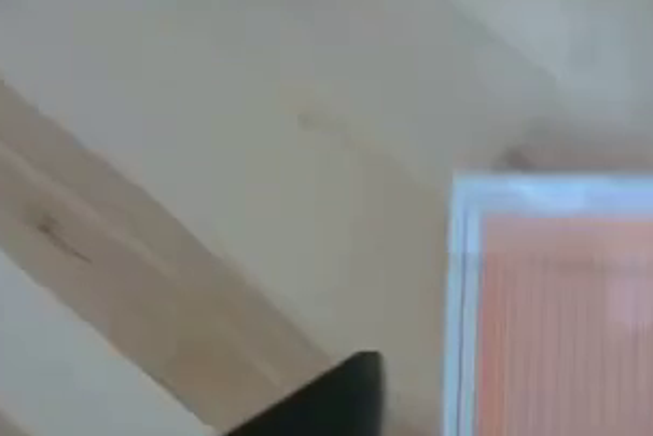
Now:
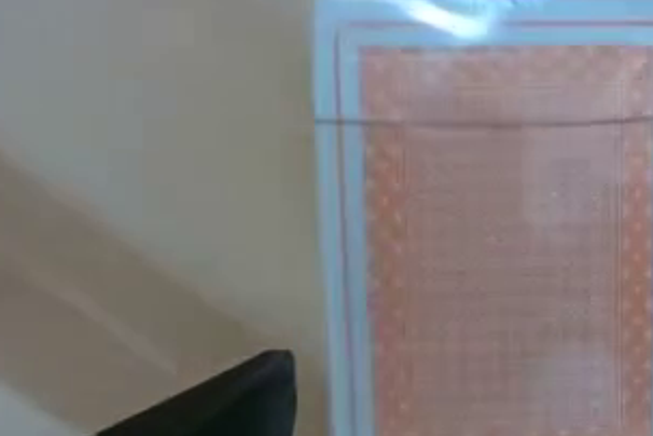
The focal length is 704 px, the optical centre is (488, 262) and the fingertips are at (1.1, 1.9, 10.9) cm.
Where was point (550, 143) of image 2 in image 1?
[612, 285]
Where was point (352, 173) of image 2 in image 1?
[470, 302]
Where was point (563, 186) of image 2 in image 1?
[620, 316]
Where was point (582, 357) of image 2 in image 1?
out of view
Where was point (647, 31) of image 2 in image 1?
out of view
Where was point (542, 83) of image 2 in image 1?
[608, 240]
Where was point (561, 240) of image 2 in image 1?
[617, 355]
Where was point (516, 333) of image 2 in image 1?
[581, 420]
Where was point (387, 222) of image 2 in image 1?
[492, 337]
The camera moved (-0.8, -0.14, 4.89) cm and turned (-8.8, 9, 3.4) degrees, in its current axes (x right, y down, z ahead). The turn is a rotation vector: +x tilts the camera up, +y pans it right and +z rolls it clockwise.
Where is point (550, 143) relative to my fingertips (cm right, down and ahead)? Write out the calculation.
Same point in image 1: (612, 285)
Lens distortion: small
With the camera's turn undone = (612, 285) rotated by (8.8, -9, -3.4) degrees = (498, 173)
Shift in x = 498 − 550 = -52 px
Pixels from centre = 498 − 488 = 10 px
Depth = (focal length × move right − pixels from centre × move ahead) ÷ shift = (704 × (-0.8) − 10 × 4.89) ÷ (-52) = (-563.2 − 48.9) ÷ (-52) = -612.1 ÷ (-52) = 11.8 cm
Right of the camera = (x − centre x) × depth ÷ focal length = (550 − 488) × 11.8 ÷ 704 = 1.0 cm
Down from the camera = (y − centre y) × depth ÷ focal length = (143 − 262) × 11.8 ÷ 704 = -2.0 cm
From the fingertips = (right, down, depth) − fingertips = (1.0, -2.0, 11.8) − (1.1, 1.9, 10.9) = (-0.1, -3.9, 0.9) cm
If I closed now, would that point be between the fingertips? no
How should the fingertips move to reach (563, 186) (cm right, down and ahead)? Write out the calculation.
Same point in image 1: (620, 316)
Lens distortion: small
With the camera's turn undone = (620, 316) rotated by (8.8, -9, -3.4) degrees = (508, 203)
Shift in x = 508 − 563 = -55 px
Pixels from centre = 508 − 488 = 20 px
Depth = (focal length × move right − pixels from centre × move ahead) ÷ shift = (704 × (-0.8) − 20 × 4.89) ÷ (-55) = (-563.2 − 97.8) ÷ (-55) = -661 ÷ (-55) = 12.0 cm
Right of the camera = (x − centre x) × depth ÷ focal length = (563 − 488) × 12.0 ÷ 704 = 1.3 cm
Down from the camera = (y − centre y) × depth ÷ focal length = (186 − 262) × 12.0 ÷ 704 = -1.3 cm
From the fingertips = (right, down, depth) − fingertips = (1.3, -1.3, 12.0) − (1.1, 1.9, 10.9) = (0.2, -3.2, 1.1) cm
If I closed now, would that point be between the fingertips? no
